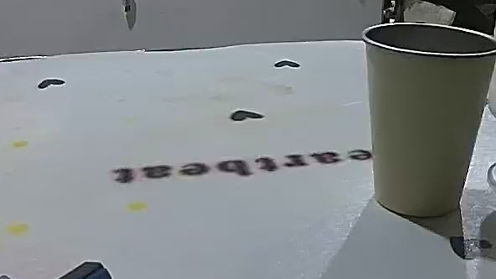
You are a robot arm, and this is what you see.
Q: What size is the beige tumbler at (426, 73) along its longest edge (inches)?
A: 4.9
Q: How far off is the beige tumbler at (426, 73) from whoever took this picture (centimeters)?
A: 34.1
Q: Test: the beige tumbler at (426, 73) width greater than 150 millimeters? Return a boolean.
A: False
